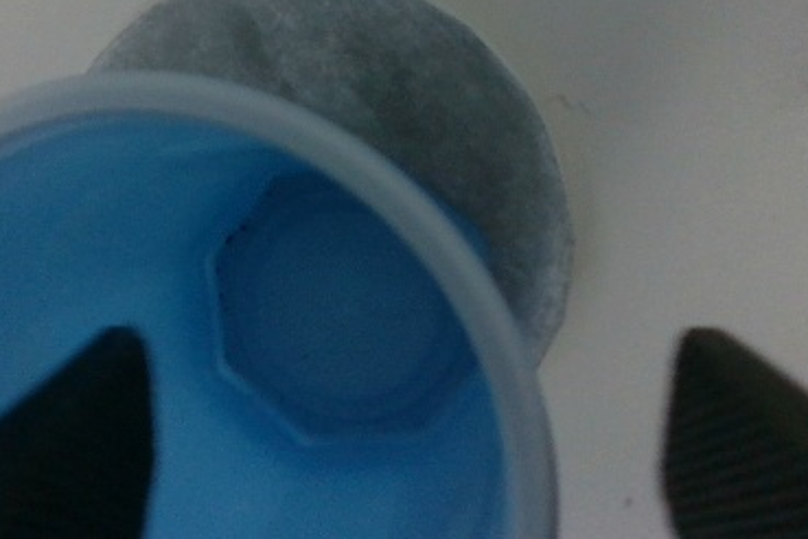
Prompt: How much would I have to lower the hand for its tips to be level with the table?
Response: ~0.055 metres

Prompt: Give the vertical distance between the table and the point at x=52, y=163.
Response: ~0.017 metres

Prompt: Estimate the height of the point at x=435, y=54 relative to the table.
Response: ~0.000 metres

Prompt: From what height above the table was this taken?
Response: ~0.171 metres

